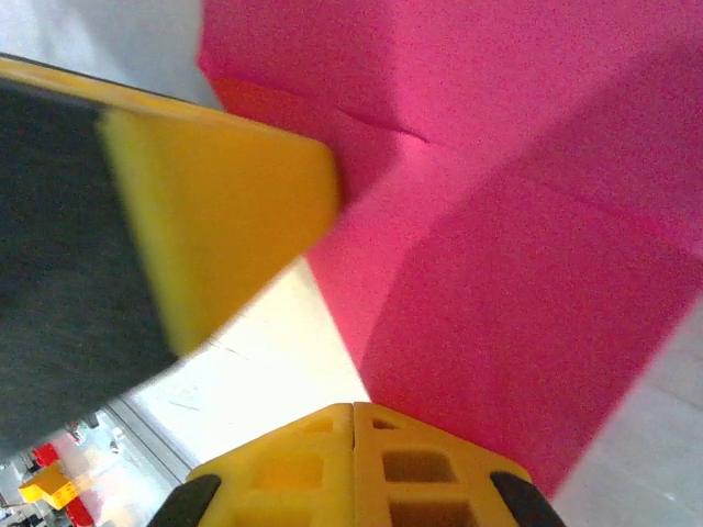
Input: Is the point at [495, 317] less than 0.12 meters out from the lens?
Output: Yes.
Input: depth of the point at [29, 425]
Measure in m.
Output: 0.060 meters.
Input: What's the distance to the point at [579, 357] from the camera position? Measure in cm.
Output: 6.5 centimeters.
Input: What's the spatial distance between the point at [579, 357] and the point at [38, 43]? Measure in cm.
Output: 18.7 centimeters.
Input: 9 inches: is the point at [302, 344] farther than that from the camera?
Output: No.
